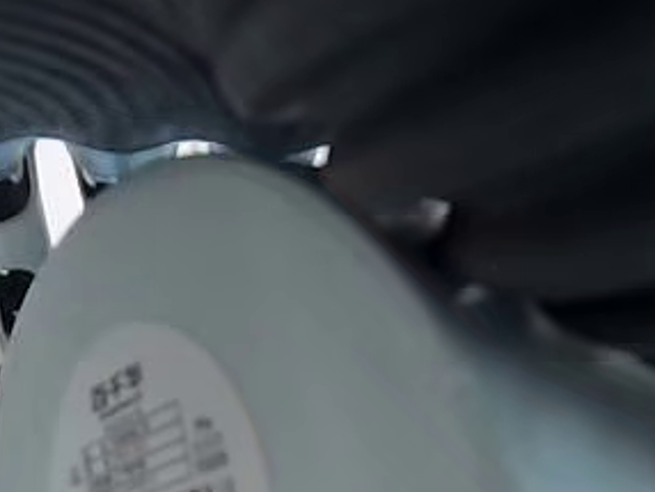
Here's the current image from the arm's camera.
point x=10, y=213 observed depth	11.2 centimetres
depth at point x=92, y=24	7.6 centimetres
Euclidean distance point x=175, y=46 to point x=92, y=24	0.9 centimetres
